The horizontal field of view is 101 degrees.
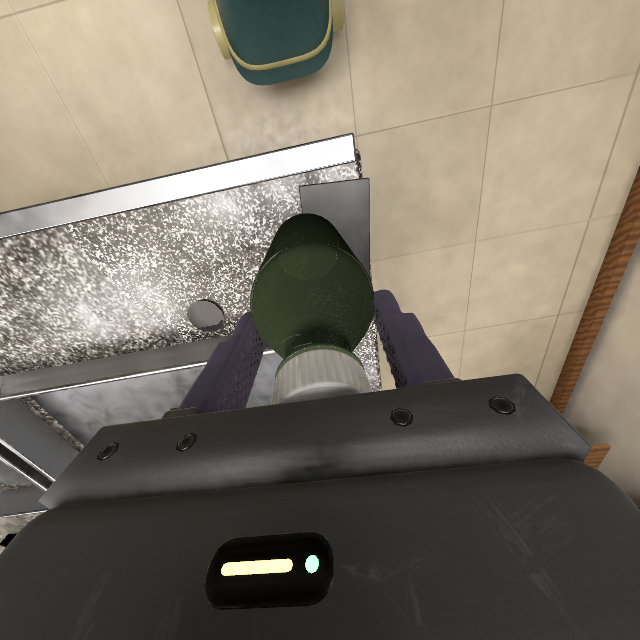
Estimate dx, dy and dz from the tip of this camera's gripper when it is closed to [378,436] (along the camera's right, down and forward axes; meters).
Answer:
(0.014, 0.026, -0.099)

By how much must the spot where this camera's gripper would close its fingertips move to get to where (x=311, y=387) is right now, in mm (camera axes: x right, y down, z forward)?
(-1, 20, -84)

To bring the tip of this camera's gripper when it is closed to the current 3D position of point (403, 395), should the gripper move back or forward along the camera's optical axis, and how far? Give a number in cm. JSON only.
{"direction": "back", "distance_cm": 9.1}

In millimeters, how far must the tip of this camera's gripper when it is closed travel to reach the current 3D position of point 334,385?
86

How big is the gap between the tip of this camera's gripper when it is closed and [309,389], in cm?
8.6

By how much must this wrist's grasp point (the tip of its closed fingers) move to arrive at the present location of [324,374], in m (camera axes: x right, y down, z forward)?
(0.003, 0.017, -0.081)

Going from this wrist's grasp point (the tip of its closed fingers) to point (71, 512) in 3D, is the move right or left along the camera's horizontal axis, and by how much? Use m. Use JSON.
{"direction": "left", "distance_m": 0.048}

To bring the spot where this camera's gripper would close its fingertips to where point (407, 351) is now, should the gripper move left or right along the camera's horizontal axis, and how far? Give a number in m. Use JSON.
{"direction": "right", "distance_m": 0.033}

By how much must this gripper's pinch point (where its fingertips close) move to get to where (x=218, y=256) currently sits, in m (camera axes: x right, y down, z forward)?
(-0.194, -0.120, 0.350)

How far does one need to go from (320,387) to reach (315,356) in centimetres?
1.2

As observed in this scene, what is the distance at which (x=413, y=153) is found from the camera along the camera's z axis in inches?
48.30

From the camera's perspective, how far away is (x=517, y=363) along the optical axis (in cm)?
192.0

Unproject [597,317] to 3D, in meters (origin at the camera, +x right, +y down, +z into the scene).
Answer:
(1.740, -0.016, 1.637)

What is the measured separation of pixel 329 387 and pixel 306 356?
0.014 m

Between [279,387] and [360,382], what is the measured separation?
24mm

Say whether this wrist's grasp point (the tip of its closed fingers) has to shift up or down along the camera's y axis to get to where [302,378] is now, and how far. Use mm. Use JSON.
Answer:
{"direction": "down", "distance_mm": 18}

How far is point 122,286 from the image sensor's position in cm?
52.8

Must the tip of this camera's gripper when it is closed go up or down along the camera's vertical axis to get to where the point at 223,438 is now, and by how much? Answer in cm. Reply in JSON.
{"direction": "down", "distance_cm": 3.0}

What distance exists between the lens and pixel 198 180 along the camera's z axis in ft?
1.404

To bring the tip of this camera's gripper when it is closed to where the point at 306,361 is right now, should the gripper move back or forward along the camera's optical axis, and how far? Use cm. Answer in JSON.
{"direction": "back", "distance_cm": 7.5}
